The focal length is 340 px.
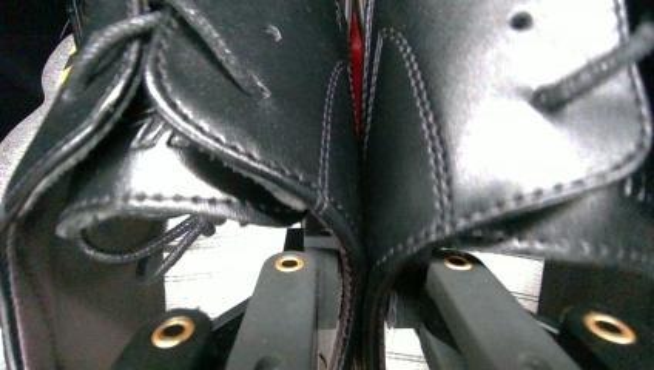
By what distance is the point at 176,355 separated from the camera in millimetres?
51

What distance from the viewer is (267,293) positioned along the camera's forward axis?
0.063 meters

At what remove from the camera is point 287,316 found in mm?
58
